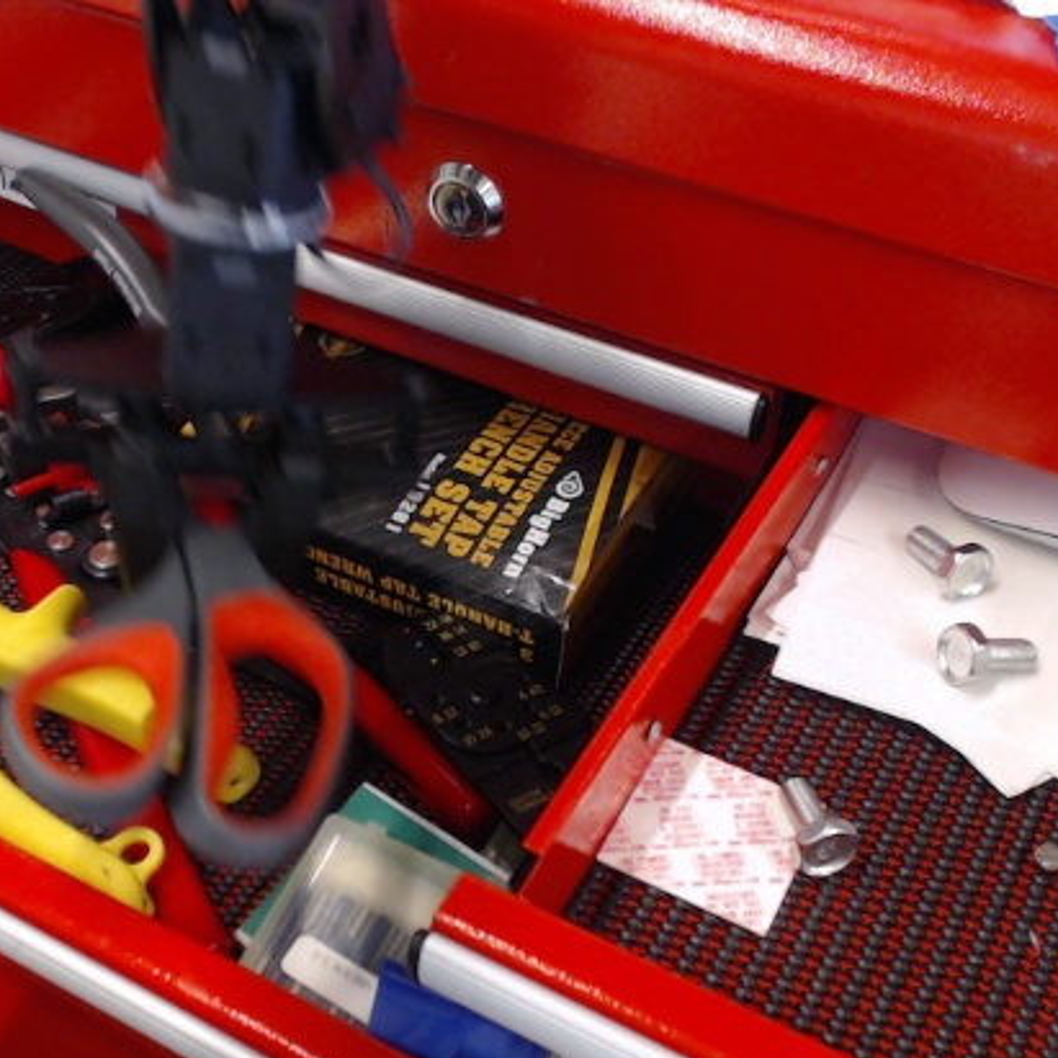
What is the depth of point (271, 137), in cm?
31.7
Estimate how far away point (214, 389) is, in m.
0.356
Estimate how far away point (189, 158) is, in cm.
32.7
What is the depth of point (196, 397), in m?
0.356
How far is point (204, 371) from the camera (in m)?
0.353
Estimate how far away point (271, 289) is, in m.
0.342
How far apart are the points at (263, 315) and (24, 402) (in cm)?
6.2
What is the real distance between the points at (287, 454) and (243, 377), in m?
0.028
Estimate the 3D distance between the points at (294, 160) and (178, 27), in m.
0.034
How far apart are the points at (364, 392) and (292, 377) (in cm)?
1.7
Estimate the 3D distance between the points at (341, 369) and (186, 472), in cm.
4.5
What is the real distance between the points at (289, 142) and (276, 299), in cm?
3.6
